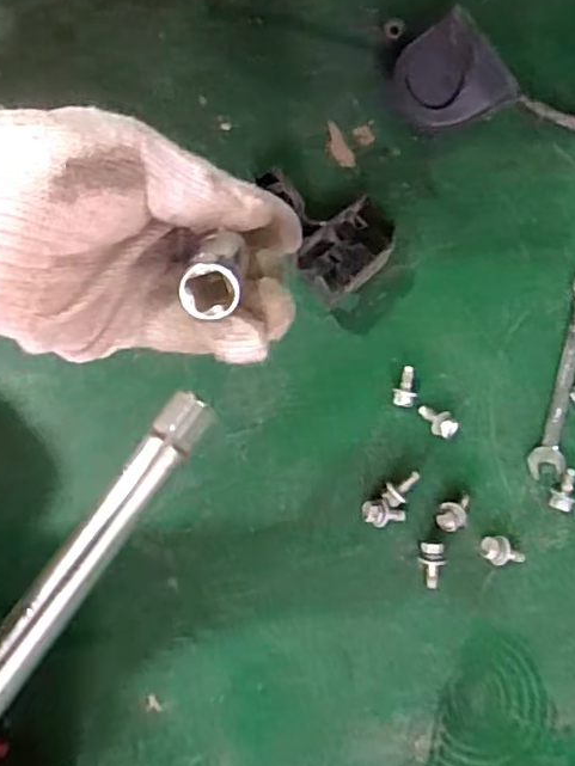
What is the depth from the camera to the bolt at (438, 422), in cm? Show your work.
Edges: (422, 404), (451, 438)
True size across the view ≈ 3.0 cm
Apparent size = √((451 - 422)² + (438 - 404)²) = 45 px
Focal length ≈ 710 px
Depth = focal length · true size / apparent size = 710 · 3.0 / 45 = 47.3 cm
